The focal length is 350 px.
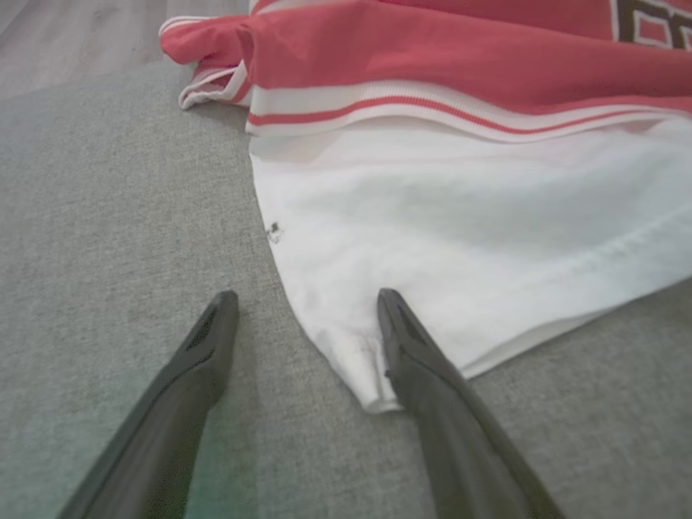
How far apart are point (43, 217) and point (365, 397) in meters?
0.141

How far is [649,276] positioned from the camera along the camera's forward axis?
0.099 metres

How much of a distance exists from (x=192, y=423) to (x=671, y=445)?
0.337 ft

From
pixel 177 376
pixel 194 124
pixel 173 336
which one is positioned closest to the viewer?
pixel 177 376

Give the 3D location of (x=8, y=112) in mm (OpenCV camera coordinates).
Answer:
(-209, -93, 194)

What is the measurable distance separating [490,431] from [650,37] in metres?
0.166

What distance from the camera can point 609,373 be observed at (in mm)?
86

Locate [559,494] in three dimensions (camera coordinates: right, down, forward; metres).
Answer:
(0.044, 0.048, 0.073)

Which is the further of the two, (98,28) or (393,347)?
(98,28)

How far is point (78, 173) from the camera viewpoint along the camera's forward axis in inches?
5.57

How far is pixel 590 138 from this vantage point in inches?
4.81

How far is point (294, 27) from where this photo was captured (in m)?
0.122

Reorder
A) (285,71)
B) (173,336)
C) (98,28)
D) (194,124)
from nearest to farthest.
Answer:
(173,336), (285,71), (194,124), (98,28)

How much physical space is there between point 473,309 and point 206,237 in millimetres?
85

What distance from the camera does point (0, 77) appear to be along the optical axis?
1031 mm

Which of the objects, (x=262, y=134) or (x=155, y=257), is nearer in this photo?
(x=155, y=257)

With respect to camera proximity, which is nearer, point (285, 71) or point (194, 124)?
point (285, 71)

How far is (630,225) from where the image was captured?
0.338 feet

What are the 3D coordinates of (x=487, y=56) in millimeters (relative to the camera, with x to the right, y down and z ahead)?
(48, -70, 128)

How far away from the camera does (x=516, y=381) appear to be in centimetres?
8.6

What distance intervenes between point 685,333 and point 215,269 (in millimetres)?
127

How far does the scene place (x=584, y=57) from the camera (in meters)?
0.127

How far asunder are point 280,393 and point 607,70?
0.150m
